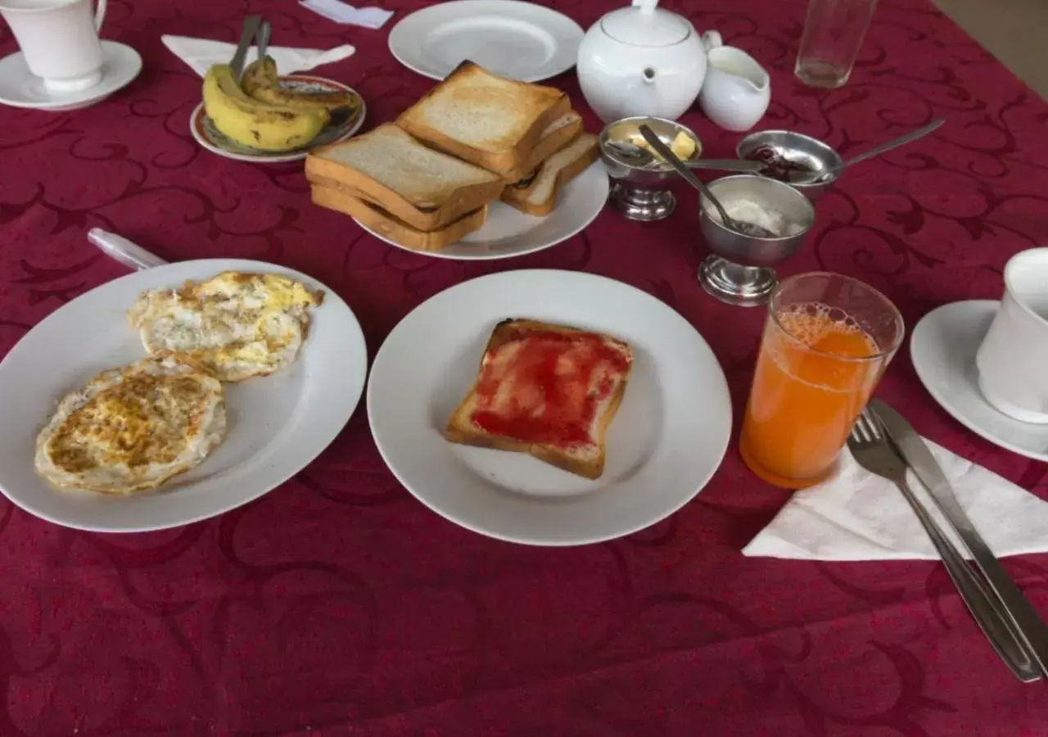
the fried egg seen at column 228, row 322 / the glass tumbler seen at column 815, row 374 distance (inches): 15.5
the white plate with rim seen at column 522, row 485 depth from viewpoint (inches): 26.0
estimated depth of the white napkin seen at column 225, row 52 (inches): 40.4
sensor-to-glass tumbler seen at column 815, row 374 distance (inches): 25.0
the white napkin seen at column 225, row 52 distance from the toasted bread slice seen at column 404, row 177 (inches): 11.9
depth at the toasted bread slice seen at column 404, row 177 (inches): 33.6
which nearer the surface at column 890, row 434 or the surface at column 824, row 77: surface at column 890, row 434
